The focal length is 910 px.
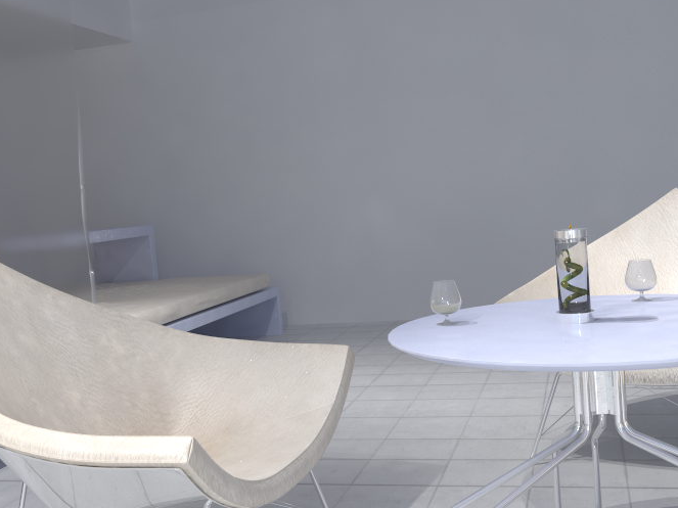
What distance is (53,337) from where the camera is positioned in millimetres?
2026

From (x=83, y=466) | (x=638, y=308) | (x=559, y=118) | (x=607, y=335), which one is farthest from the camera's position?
(x=559, y=118)

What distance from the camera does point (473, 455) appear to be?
2.79 m

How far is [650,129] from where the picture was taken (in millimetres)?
5392

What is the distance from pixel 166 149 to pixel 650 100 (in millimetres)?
3114

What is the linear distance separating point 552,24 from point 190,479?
4.66 meters

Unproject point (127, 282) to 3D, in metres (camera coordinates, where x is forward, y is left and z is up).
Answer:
(5.70, 1.34, -0.18)

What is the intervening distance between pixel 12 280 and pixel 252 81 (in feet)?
13.6

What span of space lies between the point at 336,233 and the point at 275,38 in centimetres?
133

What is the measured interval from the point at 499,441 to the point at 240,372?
109 centimetres

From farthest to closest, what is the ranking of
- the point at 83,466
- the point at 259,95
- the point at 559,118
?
the point at 259,95
the point at 559,118
the point at 83,466

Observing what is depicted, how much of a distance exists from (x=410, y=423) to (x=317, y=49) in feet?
10.8

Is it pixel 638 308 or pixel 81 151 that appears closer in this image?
pixel 638 308

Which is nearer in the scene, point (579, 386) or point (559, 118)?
point (579, 386)

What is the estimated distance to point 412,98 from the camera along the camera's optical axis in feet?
18.8

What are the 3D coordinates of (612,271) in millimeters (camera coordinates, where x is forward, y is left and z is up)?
(2969, -882, -57)

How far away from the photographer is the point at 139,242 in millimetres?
5778

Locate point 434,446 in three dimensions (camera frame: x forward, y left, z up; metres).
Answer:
(2.92, -0.31, -0.62)

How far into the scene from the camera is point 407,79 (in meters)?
5.73

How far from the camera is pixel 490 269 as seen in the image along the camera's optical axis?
18.7ft

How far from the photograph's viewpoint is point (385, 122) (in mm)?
5788

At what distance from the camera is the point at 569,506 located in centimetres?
229

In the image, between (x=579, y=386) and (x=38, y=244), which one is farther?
(x=38, y=244)
